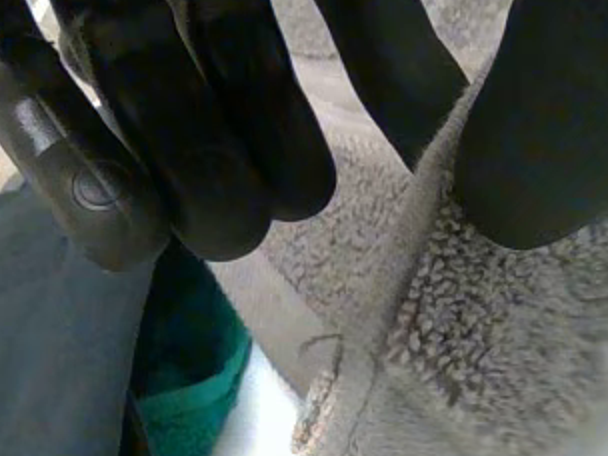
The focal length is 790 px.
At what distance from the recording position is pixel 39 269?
8.47 inches

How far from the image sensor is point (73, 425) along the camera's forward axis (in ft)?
0.573

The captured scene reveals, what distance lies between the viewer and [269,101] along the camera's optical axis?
133 mm

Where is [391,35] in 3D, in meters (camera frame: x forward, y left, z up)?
(0.142, -0.016, 0.034)

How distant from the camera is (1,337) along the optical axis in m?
0.204

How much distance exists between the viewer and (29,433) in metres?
0.179

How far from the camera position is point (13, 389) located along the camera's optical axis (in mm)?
190

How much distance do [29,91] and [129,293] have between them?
0.083 m

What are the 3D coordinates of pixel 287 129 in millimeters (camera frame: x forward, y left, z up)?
(133, 3, 17)

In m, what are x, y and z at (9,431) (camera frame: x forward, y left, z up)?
(0.183, 0.070, -0.048)

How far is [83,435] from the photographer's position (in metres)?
0.172

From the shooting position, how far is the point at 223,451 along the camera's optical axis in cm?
23.6

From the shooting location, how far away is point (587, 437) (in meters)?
0.147
